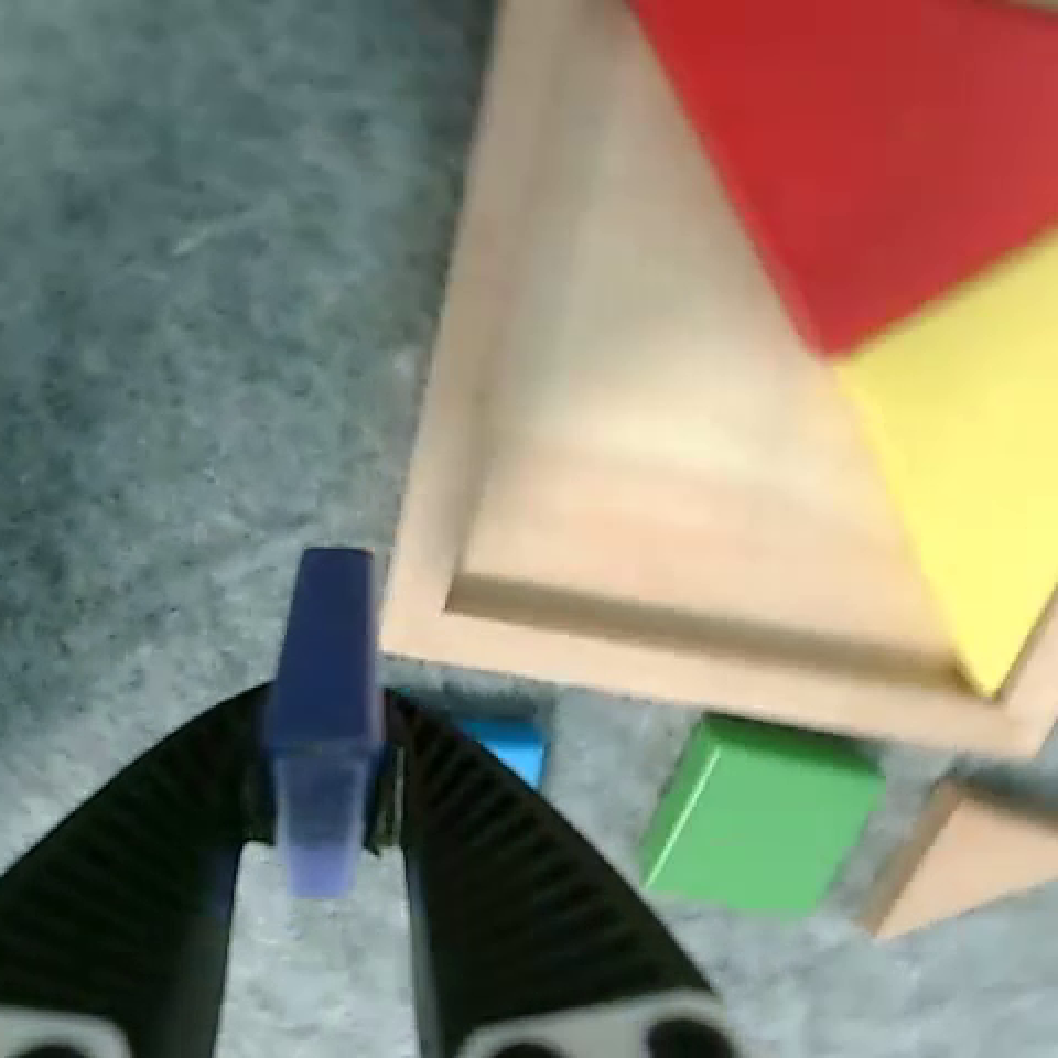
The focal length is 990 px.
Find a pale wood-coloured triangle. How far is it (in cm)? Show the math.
Pixel: (977, 849)
Opposite edges: (935, 793), (975, 908)
Apparent size = √((975 − 935)² + (908 − 793)²) = 122 px
Real size ≈ 2.4 cm
Distance from the camera = focal length × real size / apparent size = 990 × 2.4 / 122 = 19.5 cm
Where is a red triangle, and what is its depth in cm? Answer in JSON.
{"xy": [882, 133], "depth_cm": 13.9}
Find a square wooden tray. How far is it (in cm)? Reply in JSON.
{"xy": [649, 512], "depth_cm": 16.9}
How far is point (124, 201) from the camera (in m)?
0.150
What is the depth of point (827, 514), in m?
0.170
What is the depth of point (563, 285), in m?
0.155
